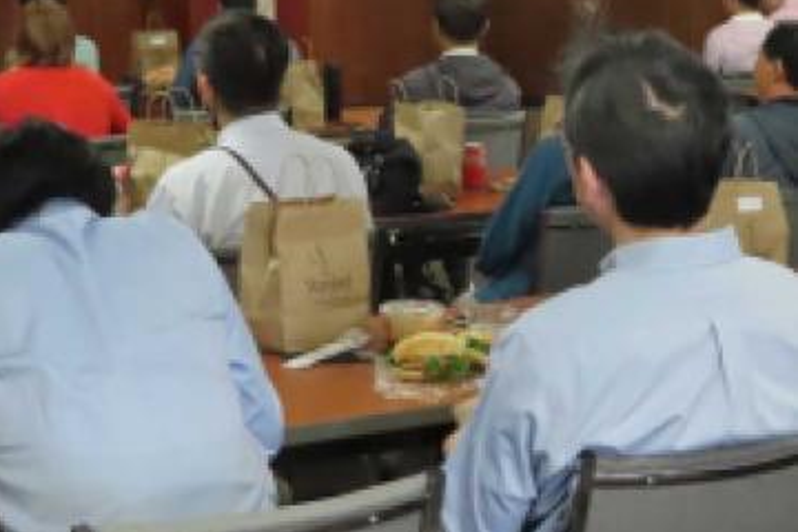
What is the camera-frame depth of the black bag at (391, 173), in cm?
453.5
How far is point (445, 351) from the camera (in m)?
2.80
